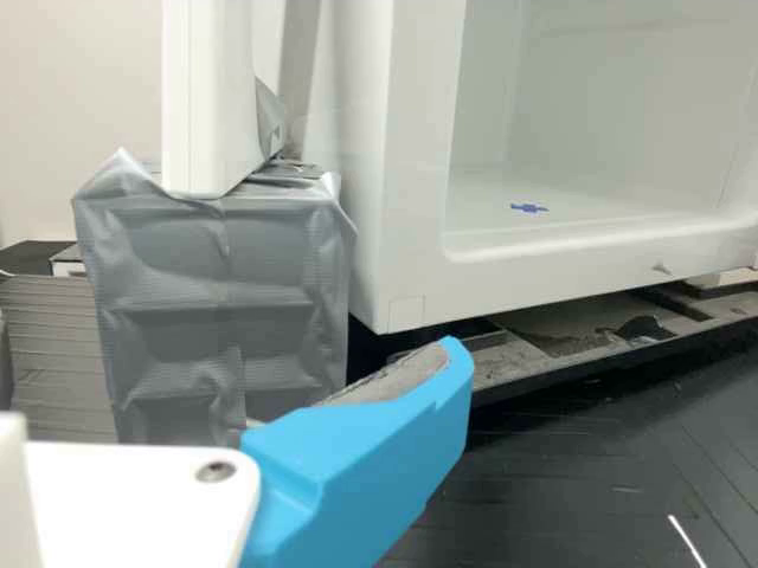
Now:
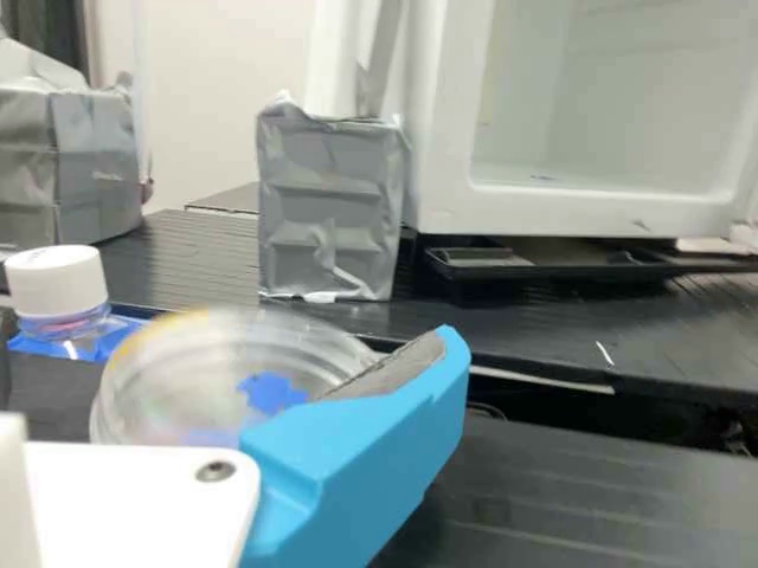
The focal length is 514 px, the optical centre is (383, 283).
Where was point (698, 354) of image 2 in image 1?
out of view
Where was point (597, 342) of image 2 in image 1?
[670, 512]
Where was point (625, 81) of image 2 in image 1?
[603, 68]
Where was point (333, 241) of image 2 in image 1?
[239, 382]
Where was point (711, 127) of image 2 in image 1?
[723, 129]
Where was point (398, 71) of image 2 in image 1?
[322, 86]
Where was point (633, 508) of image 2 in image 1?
out of view
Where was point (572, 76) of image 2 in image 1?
[534, 63]
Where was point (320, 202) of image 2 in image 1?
[210, 327]
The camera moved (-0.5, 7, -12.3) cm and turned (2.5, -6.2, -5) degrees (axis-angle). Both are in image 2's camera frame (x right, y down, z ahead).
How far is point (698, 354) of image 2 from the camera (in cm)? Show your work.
Match in image 1: out of view, so can't triangulate
Estimated depth ~ 29.8 cm
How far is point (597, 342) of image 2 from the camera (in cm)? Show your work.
Match in image 1: (670, 512)
Lens distortion: small
With the camera's turn undone = (670, 512) rotated by (-2.5, 6.2, 5) degrees = (731, 586)
Parallax in y = 586 - 342 = 244 px
Pixels from centre = 586 - 283 = 303 px
Depth = (focal length * move down - pixels from centre * move ahead) / parallax = (514 * 7 - 303 * (-12.3)) / 244 = (3598 - (-3726.9)) / 244 = 7324.9 / 244 = 30.0 cm
